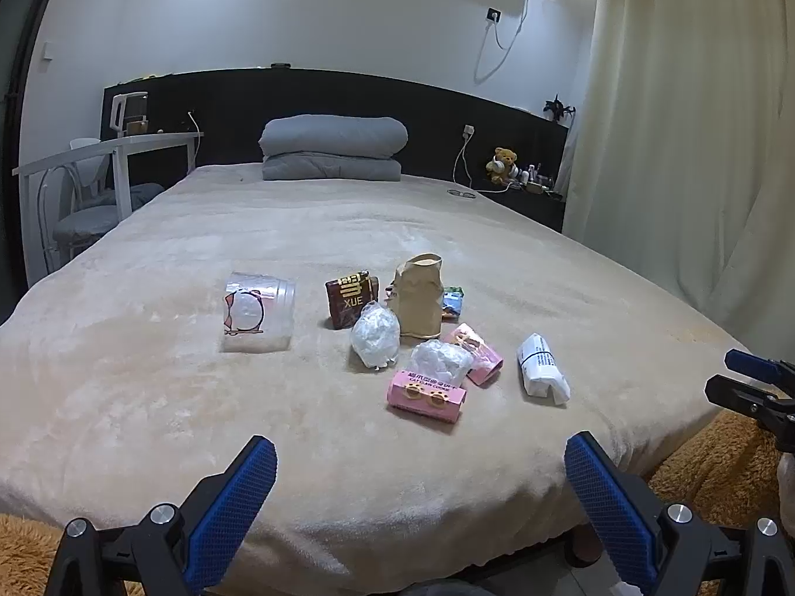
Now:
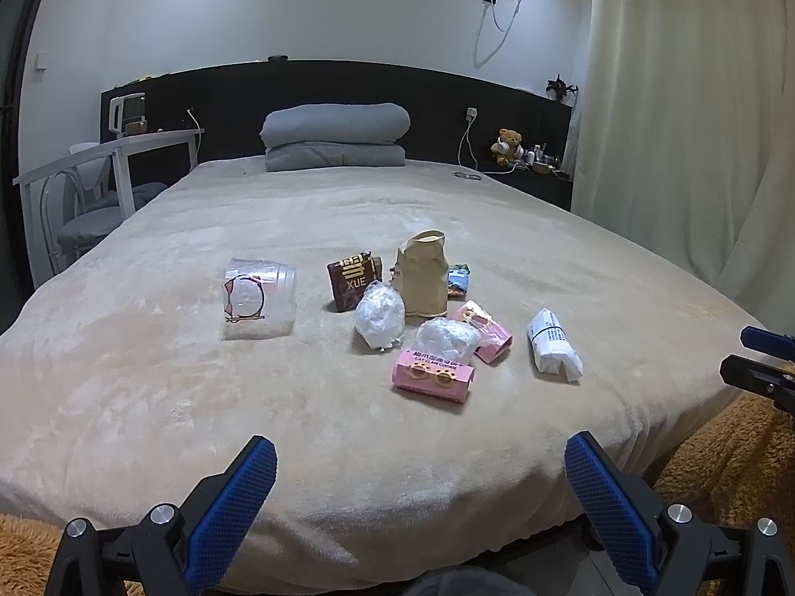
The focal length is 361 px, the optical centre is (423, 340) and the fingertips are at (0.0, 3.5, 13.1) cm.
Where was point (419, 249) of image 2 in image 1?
[416, 272]
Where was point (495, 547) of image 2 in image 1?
[480, 562]
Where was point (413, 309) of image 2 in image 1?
[408, 330]
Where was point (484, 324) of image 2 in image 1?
[476, 347]
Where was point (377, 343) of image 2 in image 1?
[373, 362]
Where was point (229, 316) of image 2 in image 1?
[228, 329]
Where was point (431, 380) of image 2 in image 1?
[424, 401]
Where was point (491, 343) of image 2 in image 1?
[483, 366]
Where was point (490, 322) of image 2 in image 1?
[482, 345]
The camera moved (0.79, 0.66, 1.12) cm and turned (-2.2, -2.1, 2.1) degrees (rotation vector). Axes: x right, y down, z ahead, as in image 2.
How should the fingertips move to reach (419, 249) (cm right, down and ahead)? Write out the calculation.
Same point in image 1: (416, 272)
Lens distortion: small
Corrected for the turn = (416, 272) rotated by (2.2, 2.1, -2.1) degrees = (426, 258)
Disparity in y = 258 - 249 = 9 px, too small to triangulate
Depth ≈ 34.6 cm
Right of the camera ≈ -0.4 cm
Down from the camera ≈ -8.9 cm
From the fingertips = (right, down, depth) - fingertips = (-0.4, -8.9, 34.6) - (0.0, 3.5, 13.1) = (-0.4, -12.4, 21.5) cm
Between the fingers? no
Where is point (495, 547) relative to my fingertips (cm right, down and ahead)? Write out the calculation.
Same point in image 1: (480, 562)
Lens distortion: too large to triangulate
Depth ≈ 31.2 cm
Right of the camera ≈ 7.1 cm
Down from the camera ≈ 20.6 cm
From the fingertips = (right, down, depth) - fingertips = (7.1, 20.6, 31.2) - (0.0, 3.5, 13.1) = (7.1, 17.1, 18.1) cm
Between the fingers? no
